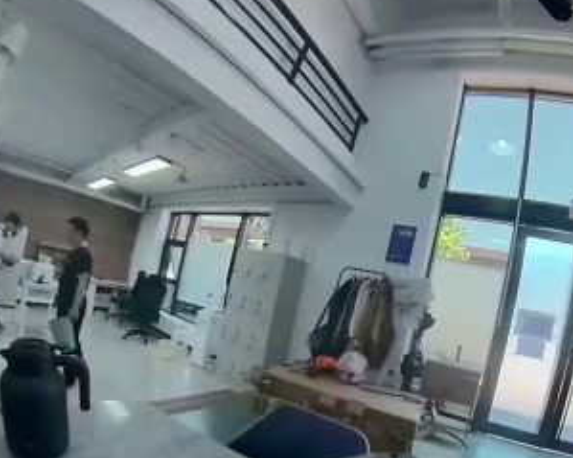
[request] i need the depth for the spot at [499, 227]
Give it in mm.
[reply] Estimated at 2675mm.
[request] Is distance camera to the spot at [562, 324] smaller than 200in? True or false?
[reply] True.
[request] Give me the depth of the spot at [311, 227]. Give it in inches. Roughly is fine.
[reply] I'd say 157in.
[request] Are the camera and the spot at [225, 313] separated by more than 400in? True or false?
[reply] False.
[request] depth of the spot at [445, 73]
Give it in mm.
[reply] 3505mm, roughly.
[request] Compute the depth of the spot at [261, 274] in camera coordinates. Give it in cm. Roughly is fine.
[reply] Somewhere near 368cm.
